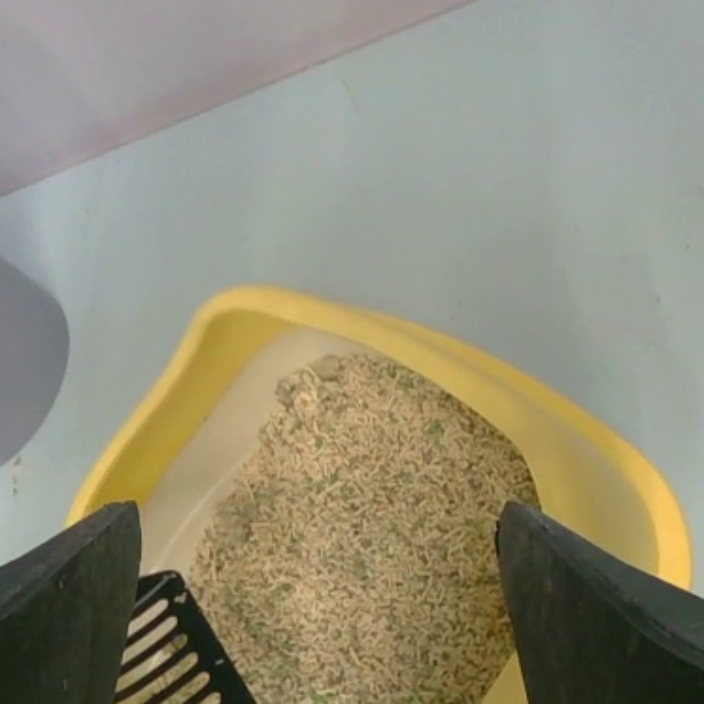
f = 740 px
In which lateral direction, left or right, does the black slotted scoop sit relative to the gripper? Answer in a sentence.
Pretty sure it's left.
How far forward of the tool tip is the black slotted scoop, along the tool axis? Answer in a sentence.
That'd be 1.4 inches.
